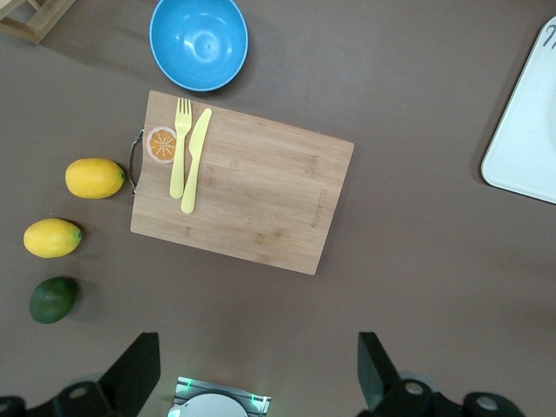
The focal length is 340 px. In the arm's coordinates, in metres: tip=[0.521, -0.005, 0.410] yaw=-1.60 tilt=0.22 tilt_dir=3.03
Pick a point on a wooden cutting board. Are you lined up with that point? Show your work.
Wooden cutting board: pixel (271, 175)
Spot straight below the gripper: (278, 175)
Error right in the image ≈ -0.011 m
Error up in the image ≈ -0.001 m
Image right, in the arm's axes = (cos(yaw), sin(yaw)) = (cos(-1.60), sin(-1.60)) = (-0.029, -1.000)
Image up, in the arm's axes = (-sin(yaw), cos(yaw)) = (1.000, -0.029)
Move = error right × image right + error up × image up = -0.011 × (-0.029, -1.000) + (-0.001) × (1.000, -0.029) = (-0.001, 0.011) m
New position = tip + move = (0.521, -0.005) + (-0.001, 0.011) = (0.520, 0.006) m
Length of the move = √((-0.001)² + 0.011²) = 0.011 m
Lined up (within 0.02 m)? 0.011 < 0.02, so yes
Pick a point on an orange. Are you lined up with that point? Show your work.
Orange: pixel (161, 139)
Spot straight below the gripper: (278, 175)
Error right in the image ≈ -0.183 m
Error up in the image ≈ 0.062 m
Image right, in the arm's axes = (cos(yaw), sin(yaw)) = (cos(-1.60), sin(-1.60)) = (-0.029, -1.000)
Image up, in the arm's axes = (-sin(yaw), cos(yaw)) = (1.000, -0.029)
Move = error right × image right + error up × image up = -0.183 × (-0.029, -1.000) + 0.062 × (1.000, -0.029) = (0.067, 0.181) m
New position = tip + move = (0.521, -0.005) + (0.067, 0.181) = (0.588, 0.176) m
Length of the move = √(0.067² + 0.181²) = 0.193 m
Lined up (within 0.02 m)? 0.193 ≥ 0.02, so no
